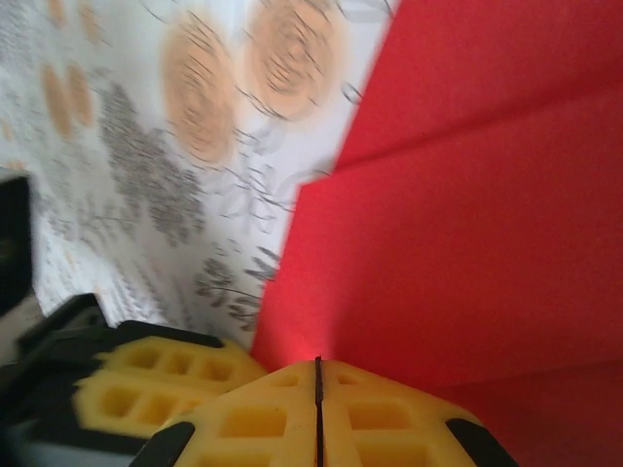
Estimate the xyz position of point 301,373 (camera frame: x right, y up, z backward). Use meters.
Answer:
(-0.003, -0.030, -0.081)

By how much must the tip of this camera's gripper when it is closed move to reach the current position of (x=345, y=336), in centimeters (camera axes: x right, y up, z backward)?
(0.6, 1.0, -0.1)

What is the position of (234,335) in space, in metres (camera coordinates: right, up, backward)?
(-0.030, -0.038, -0.142)

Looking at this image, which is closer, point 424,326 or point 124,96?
point 424,326

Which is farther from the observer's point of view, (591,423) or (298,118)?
(298,118)

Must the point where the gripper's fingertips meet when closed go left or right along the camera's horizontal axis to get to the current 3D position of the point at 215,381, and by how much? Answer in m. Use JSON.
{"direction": "left", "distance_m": 0.032}

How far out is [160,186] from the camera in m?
0.15

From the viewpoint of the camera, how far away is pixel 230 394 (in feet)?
0.24

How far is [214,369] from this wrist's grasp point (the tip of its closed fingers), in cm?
5.1

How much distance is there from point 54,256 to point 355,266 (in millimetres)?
361

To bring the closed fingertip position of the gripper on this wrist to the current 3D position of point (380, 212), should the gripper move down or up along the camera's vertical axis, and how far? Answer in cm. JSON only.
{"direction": "up", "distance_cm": 4.0}

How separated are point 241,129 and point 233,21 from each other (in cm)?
2.6

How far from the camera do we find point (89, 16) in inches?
5.82

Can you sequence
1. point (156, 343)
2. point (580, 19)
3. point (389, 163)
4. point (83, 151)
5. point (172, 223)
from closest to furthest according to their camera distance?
point (580, 19), point (389, 163), point (156, 343), point (172, 223), point (83, 151)

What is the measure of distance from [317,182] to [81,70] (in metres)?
0.15

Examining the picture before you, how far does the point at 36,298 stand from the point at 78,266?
0.33 meters

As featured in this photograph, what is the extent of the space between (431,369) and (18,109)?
33.5 centimetres

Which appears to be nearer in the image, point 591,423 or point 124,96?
point 591,423

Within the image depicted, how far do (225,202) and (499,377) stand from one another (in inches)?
3.45

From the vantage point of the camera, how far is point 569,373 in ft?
0.20

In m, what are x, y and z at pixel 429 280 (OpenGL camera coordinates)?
(0.022, -0.009, -0.073)

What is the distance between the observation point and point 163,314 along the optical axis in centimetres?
18.9

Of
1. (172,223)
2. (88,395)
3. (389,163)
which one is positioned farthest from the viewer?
(172,223)

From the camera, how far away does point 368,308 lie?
0.09 meters

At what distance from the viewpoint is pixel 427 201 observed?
68 mm

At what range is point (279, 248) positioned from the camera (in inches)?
4.21

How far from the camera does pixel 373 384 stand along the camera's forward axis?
0.245 feet
